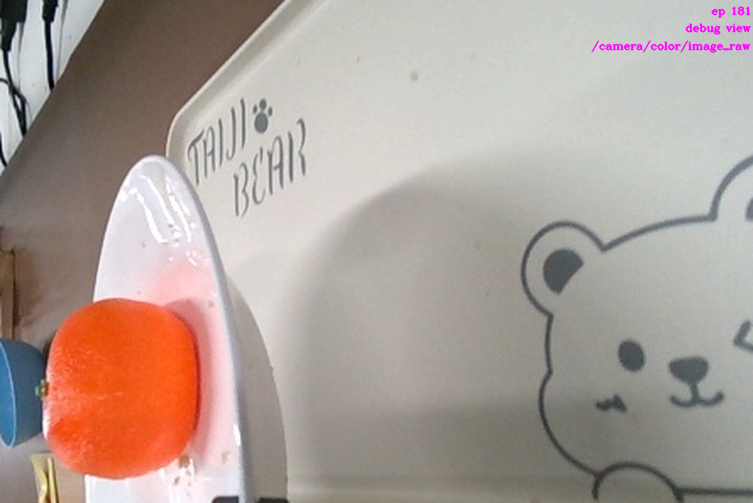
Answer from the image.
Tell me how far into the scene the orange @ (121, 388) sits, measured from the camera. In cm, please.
approx. 22.8 cm

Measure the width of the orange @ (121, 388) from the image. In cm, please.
approx. 5.7 cm

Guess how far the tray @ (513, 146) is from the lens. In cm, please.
approx. 24.5 cm

